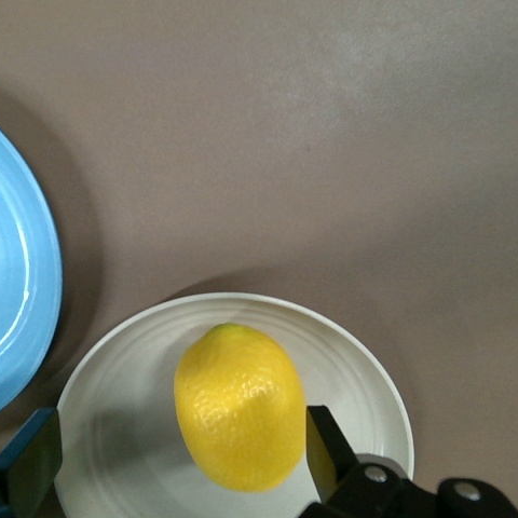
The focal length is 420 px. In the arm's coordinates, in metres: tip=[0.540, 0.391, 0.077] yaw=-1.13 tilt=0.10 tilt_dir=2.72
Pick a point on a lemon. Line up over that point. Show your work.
Lemon: pixel (239, 396)
Going straight down, the gripper lands at: (194, 372)
Offset right in the picture ≈ 0.021 m
Offset up in the picture ≈ -0.007 m
Picture right, in the arm's axes = (cos(yaw), sin(yaw)) = (cos(-1.13), sin(-1.13)) = (0.427, -0.904)
Picture up, in the arm's axes = (-sin(yaw), cos(yaw)) = (0.904, 0.427)
Move = offset right × picture right + offset up × picture up = 0.021 × (0.427, -0.904) + (-0.007) × (0.904, 0.427) = (0.003, -0.022) m
Goal = tip + move = (0.540, 0.391) + (0.003, -0.022) = (0.543, 0.369) m
Distance to move = √(0.003² + (-0.022)²) = 0.022 m
Lined up already (within 0.02 m)? 0.022 ≥ 0.02, so no
